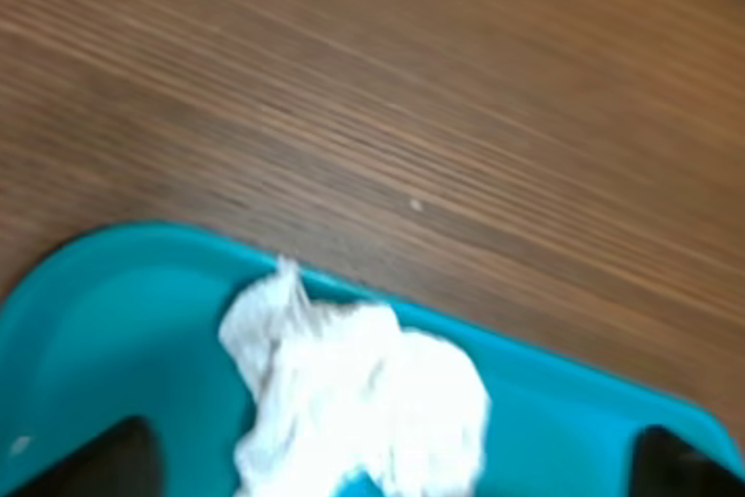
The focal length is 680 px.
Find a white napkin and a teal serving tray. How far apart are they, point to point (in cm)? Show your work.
White napkin: at (369, 396), depth ≈ 23.2 cm
Teal serving tray: at (100, 350), depth ≈ 22.1 cm
Difference across the image ≈ 8.9 cm
Depth difference = 23.2 - 22.1 = 1.1 cm
Total distance = sqrt(difference across the image^2 + depth difference^2) = sqrt(8.9^2 + 1.1^2) = 9.0 cm
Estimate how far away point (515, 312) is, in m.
0.279
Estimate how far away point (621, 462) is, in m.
0.287
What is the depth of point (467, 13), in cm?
28.2
